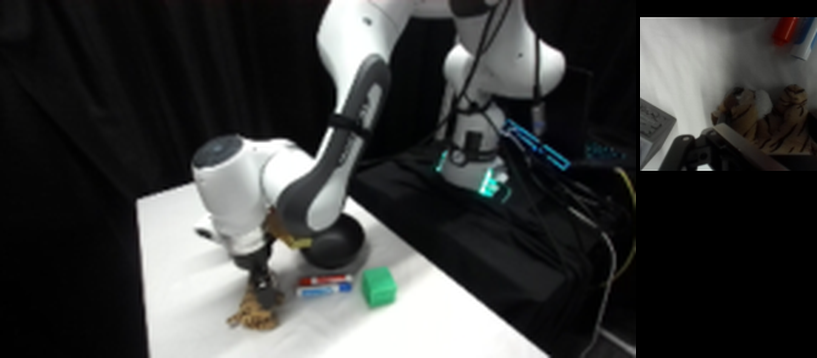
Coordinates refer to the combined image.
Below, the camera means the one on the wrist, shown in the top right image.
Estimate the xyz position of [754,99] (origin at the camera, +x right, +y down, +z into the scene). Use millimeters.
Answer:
(26, 11, 145)

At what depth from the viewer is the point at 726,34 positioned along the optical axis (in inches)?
6.35

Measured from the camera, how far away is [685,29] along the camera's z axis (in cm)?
16.5

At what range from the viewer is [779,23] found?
5.68 inches

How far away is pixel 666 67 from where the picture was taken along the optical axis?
17.7 centimetres

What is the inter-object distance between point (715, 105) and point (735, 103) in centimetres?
4.6

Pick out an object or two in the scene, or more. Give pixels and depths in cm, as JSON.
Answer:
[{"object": "tiger", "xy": [772, 125], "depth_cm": 13.9}]

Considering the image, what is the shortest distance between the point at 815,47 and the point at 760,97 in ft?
0.26

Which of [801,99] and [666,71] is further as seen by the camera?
[666,71]

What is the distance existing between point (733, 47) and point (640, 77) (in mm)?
115

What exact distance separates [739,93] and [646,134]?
10.0 centimetres

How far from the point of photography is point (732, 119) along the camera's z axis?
136mm

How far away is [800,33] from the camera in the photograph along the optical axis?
0.14 meters

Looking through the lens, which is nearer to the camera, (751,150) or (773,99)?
(751,150)

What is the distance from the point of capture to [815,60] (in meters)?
0.16

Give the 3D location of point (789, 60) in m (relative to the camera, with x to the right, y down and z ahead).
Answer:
(0.067, -0.031, 0.159)

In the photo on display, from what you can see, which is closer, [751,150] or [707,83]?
[751,150]

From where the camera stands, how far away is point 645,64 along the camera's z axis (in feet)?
0.58
